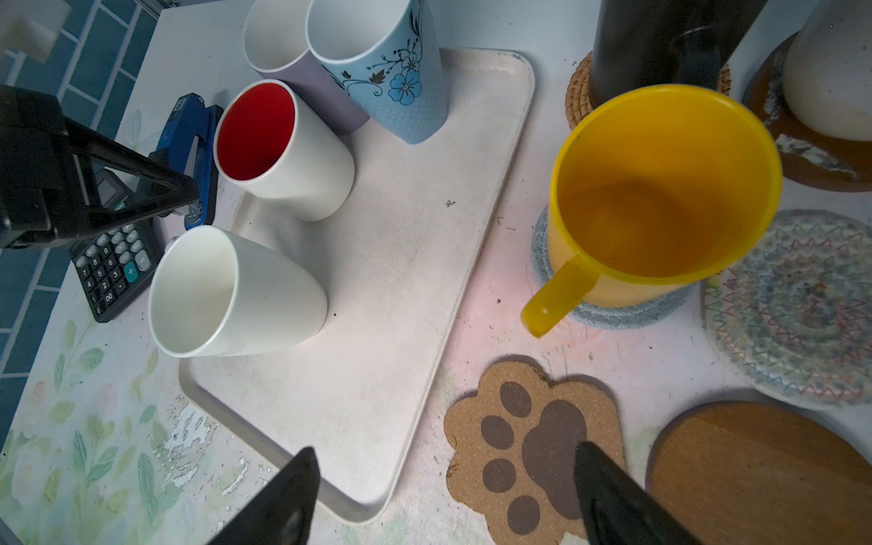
What is the two-direction offset between the gripper axis and the black cup seen at <661, 47>?
117 mm right and 120 mm up
How far ahead, along the approach direction, is the whitish woven coaster seen at <793, 307> from the gripper fingers?
94 mm
Left/right offset of the pale blue knit coaster seen at <613, 316> with respect to the end effector?
119 mm right
Relative to the gripper's current aim, how far over and up or down is the woven tan coaster seen at <578, 94>?
112 mm right and 104 mm up
Under 500 mm from my fingertips to the brown disc seen at <802, 156>? Reply YES or NO.
YES
Could you estimate how far the paw coaster seen at <532, 438> is from the fingertips of the gripper?
143 mm
how far till the fingertips are even with the pale blue knit coaster seen at <613, 316>
117 mm
need to line the fingers up with the whitish woven coaster seen at <793, 307>, which way, left or right?
Right
